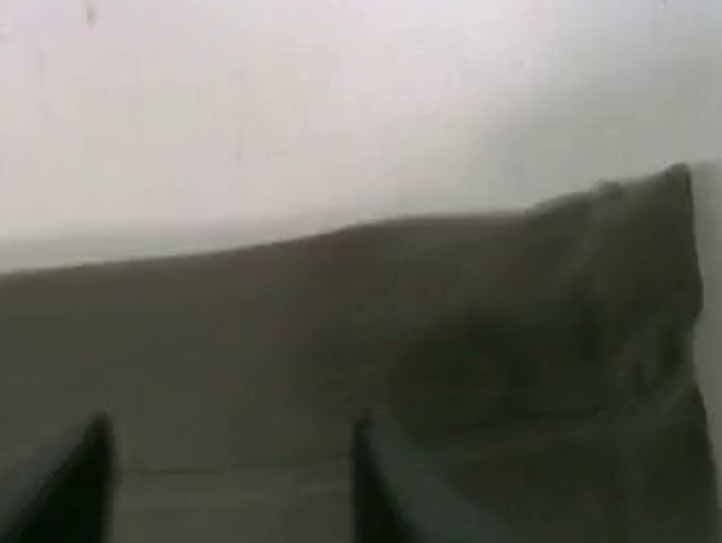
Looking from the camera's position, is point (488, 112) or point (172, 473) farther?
point (172, 473)

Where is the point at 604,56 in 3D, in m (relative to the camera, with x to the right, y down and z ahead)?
(0.048, -0.043, 0.212)

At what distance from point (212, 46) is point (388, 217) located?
57mm

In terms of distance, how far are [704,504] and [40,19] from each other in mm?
191

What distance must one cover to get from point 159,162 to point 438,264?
7.7 cm

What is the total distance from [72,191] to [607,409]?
0.143 metres

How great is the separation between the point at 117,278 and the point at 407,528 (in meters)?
0.173

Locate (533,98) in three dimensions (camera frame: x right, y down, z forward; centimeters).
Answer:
(3.5, -3.6, 21.9)

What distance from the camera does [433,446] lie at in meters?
0.230

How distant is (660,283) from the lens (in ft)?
0.696

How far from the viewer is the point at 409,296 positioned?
22.6 cm

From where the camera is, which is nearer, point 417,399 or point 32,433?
point 417,399

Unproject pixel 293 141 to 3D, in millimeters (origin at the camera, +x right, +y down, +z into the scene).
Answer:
(-16, -30, 239)

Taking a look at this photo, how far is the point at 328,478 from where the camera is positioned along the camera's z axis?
0.795ft

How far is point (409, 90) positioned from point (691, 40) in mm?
57

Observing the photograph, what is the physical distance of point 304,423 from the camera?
0.240 m

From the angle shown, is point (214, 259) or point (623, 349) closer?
point (623, 349)

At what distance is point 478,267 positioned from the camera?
0.725 ft

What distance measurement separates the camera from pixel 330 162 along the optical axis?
23.8 cm

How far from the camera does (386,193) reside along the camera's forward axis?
236 mm

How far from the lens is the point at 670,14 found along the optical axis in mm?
206
